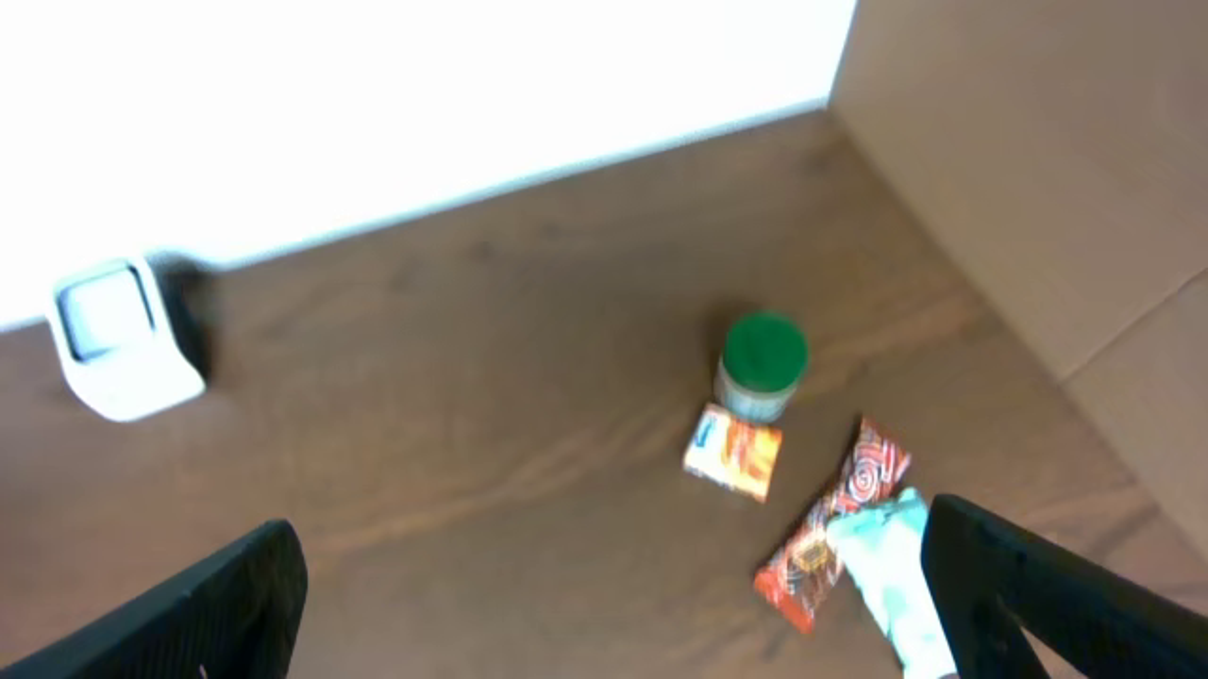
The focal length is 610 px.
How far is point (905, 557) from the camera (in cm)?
44.5
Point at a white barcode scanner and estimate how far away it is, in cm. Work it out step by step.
Location: (123, 323)
Opposite edges: (100, 265), (154, 412)
Size in the image = sqrt((154 - 100)^2 + (412 - 265)^2) = 157 px
True size: about 14.1 cm
Distance = focal length * true size / size in the image = 610 * 14.1 / 157 = 54.8 cm
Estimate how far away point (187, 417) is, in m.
0.566
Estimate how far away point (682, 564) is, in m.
0.486
